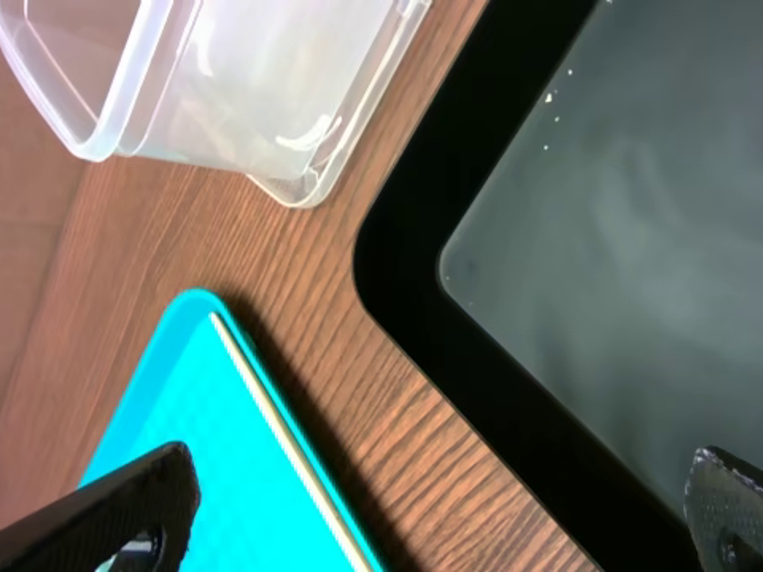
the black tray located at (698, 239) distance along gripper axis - 3.3 inches.
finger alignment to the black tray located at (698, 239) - 3.2 inches right, 0.7 inches up.
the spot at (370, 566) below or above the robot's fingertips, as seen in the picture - Below.
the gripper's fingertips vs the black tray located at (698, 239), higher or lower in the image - Lower.
